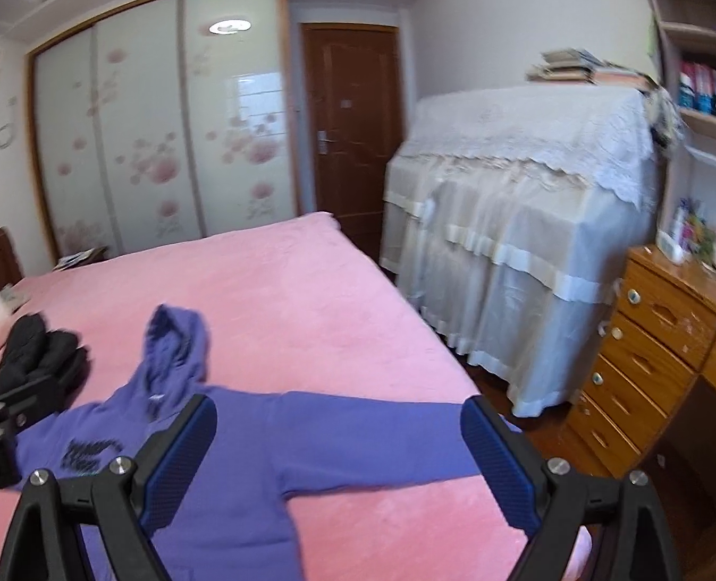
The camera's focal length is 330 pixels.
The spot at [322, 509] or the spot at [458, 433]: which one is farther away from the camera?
the spot at [458, 433]
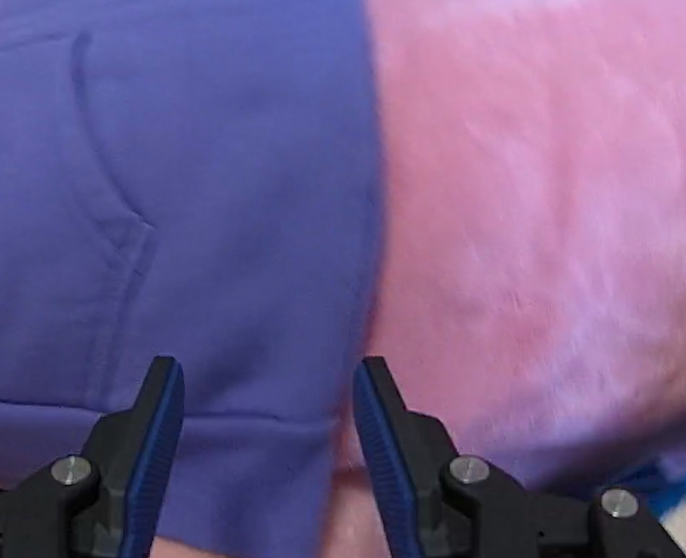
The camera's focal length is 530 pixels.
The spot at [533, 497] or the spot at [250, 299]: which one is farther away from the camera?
the spot at [250, 299]
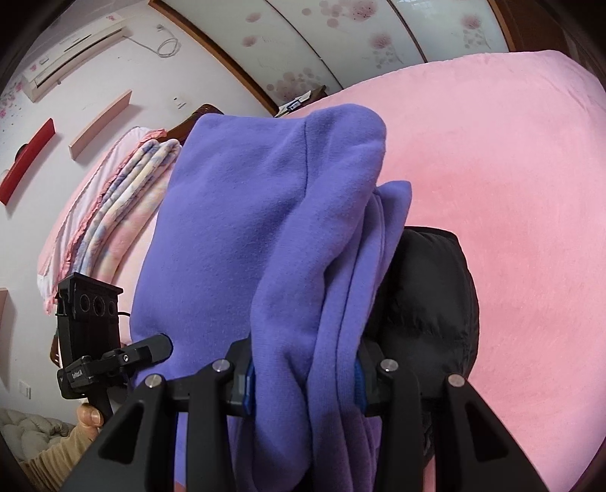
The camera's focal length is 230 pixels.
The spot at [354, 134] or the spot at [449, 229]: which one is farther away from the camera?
the spot at [449, 229]
